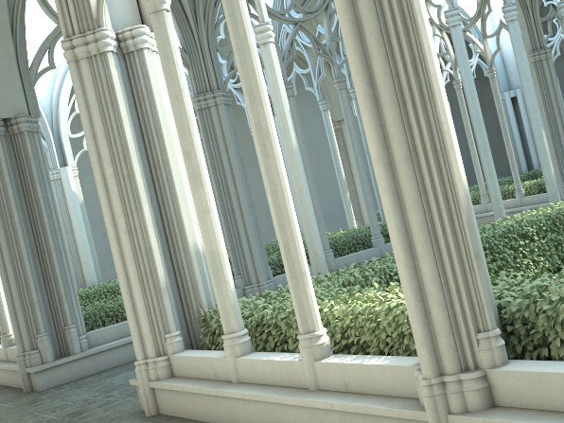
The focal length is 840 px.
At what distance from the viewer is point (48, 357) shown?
12800 millimetres

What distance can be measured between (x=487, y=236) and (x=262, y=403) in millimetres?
4470

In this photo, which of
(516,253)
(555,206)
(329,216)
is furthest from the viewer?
(329,216)

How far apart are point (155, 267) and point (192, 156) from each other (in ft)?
5.54

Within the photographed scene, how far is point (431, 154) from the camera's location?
505 cm

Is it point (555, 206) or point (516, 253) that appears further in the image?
point (555, 206)

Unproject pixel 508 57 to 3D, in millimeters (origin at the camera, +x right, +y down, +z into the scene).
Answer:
(8761, -5966, 31714)

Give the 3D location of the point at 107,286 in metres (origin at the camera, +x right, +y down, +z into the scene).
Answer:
(-4.34, 1.86, 21.52)

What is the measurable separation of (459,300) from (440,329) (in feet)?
0.71

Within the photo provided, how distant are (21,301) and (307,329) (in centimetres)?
744

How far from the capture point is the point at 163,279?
8935 mm

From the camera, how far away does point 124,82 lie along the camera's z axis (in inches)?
362

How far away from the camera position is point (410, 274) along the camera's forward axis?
5.13m

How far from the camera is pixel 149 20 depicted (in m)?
9.45

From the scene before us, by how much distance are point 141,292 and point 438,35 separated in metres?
16.0

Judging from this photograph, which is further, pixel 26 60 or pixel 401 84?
pixel 26 60

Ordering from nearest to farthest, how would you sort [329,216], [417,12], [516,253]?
[417,12]
[516,253]
[329,216]

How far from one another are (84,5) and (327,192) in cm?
2315

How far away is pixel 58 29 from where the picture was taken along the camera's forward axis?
13844 mm

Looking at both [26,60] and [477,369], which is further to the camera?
[26,60]

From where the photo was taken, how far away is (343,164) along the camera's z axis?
27057mm

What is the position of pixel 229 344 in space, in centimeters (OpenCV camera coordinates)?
(-47, 121, 771)

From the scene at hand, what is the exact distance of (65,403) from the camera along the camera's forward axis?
1110 centimetres
